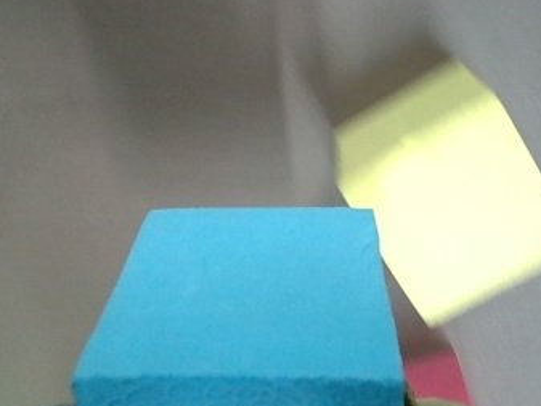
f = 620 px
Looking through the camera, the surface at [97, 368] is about 110 millimetres away.
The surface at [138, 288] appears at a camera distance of 128 millimetres.
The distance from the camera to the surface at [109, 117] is 265 millimetres.
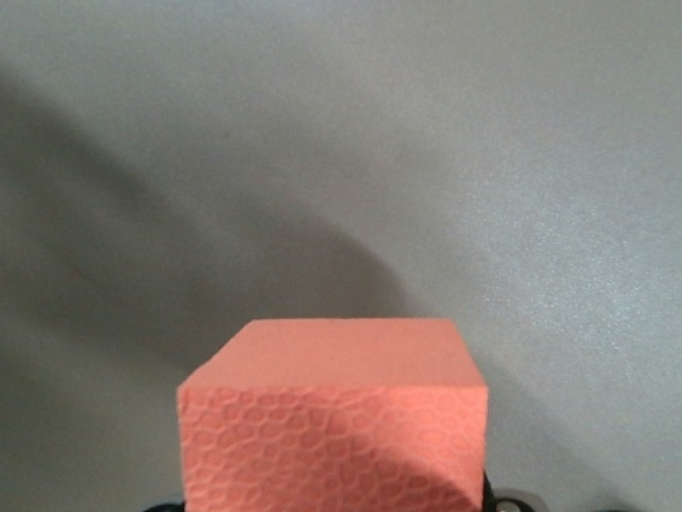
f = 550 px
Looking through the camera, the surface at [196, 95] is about 212 millimetres away.
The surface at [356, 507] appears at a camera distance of 105 millimetres.
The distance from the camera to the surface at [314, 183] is 210 millimetres.
